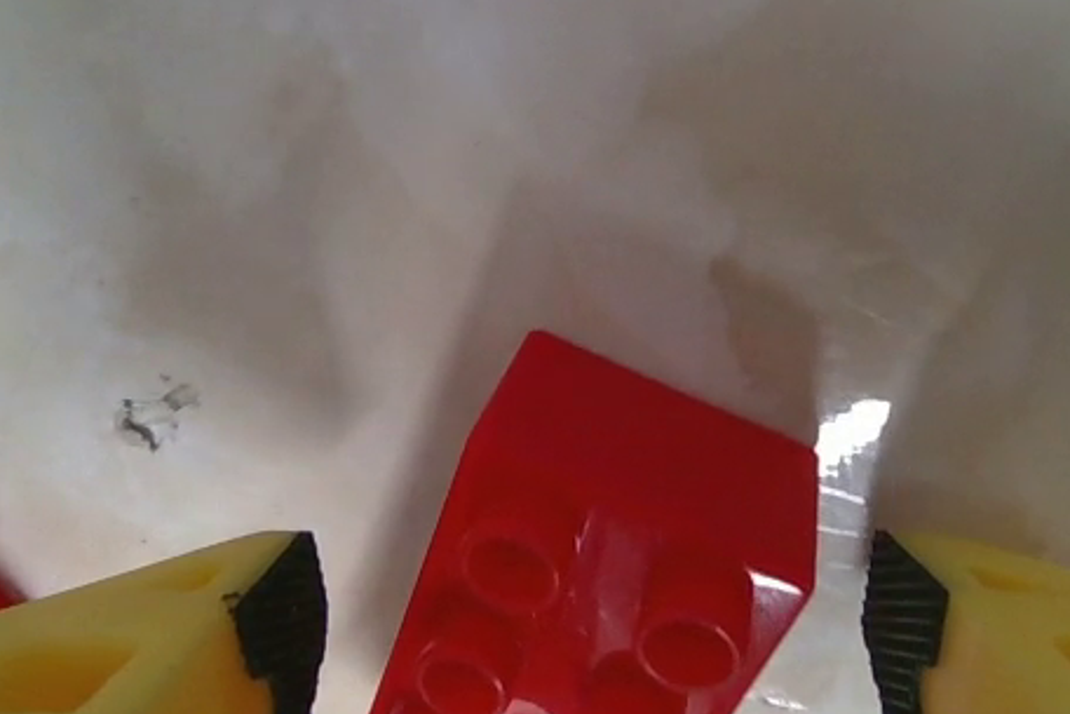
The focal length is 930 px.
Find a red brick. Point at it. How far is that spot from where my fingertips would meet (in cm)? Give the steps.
Where the fingertips would meet: at (597, 577), depth ≈ 9.3 cm
Red brick: at (615, 571), depth ≈ 7.8 cm
Ahead = object depth - fingertip depth = 7.8 - 9.3 = -1.5 cm
Right of the fingertips ≈ 0.1 cm
Down from the fingertips ≈ -0.6 cm
Distance = √(ahead² + right² + down²) = √((-1.5)² + 0.1² + (-0.6)²) = 1.6 cm
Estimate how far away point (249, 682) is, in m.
0.075
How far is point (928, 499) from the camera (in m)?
0.092
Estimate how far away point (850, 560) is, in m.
0.097
